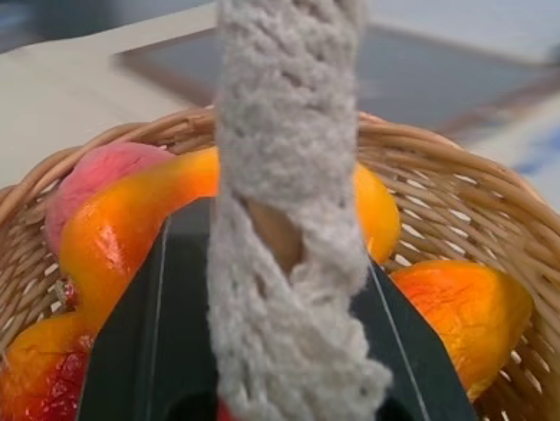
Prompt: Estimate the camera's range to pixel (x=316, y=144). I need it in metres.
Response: ~0.056 m

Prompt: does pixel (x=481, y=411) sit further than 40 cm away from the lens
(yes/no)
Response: no

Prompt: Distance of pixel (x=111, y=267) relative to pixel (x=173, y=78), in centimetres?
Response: ~51.3 cm

